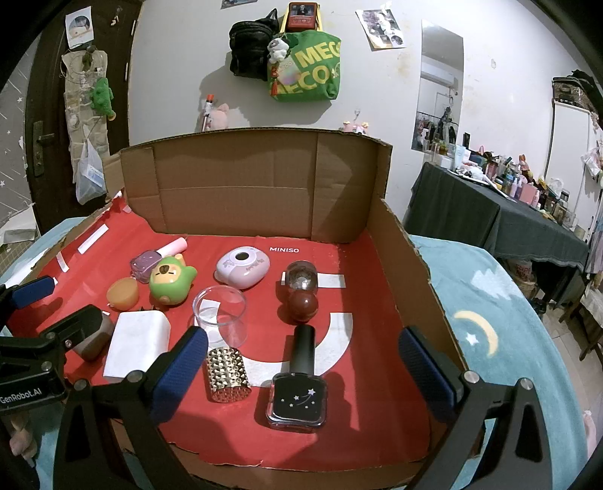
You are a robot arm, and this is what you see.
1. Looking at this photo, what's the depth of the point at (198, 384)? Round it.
13 centimeters
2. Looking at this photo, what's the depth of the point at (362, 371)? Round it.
15 centimeters
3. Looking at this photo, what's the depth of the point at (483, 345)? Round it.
16 centimeters
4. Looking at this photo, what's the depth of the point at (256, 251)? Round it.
23 centimeters
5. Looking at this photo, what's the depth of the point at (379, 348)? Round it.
16 centimeters
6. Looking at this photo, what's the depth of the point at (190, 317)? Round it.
18 centimeters
